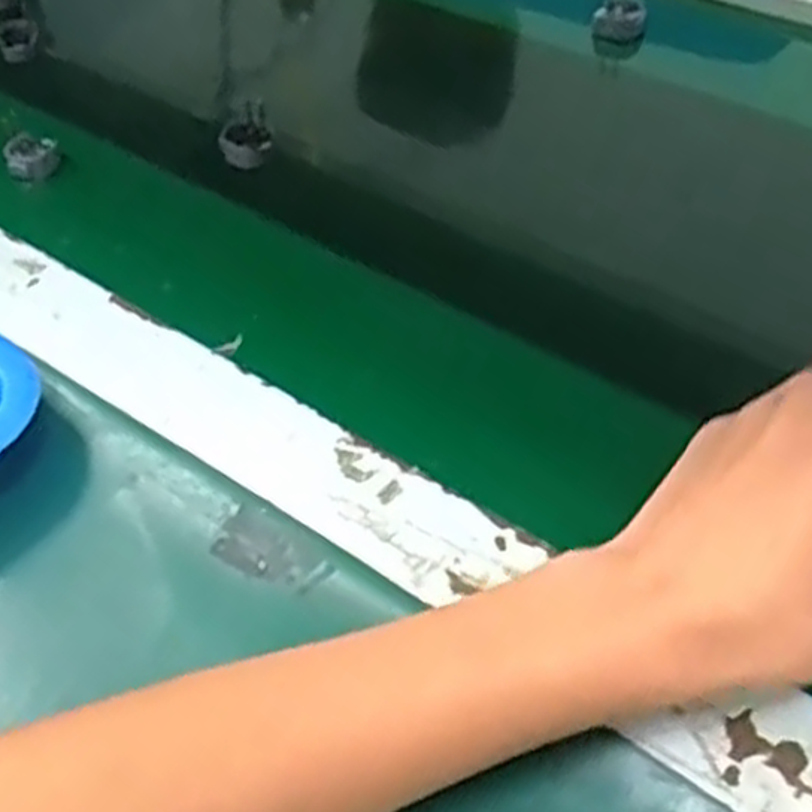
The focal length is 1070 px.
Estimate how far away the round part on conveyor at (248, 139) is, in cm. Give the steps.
Opposite edges: (248, 99), (248, 170)
True size ≈ 3.8 cm
Apparent size = 170 − 99 = 71 px
Distance from the camera = focal length × true size / apparent size = 1070 × 3.8 / 71 = 57.3 cm
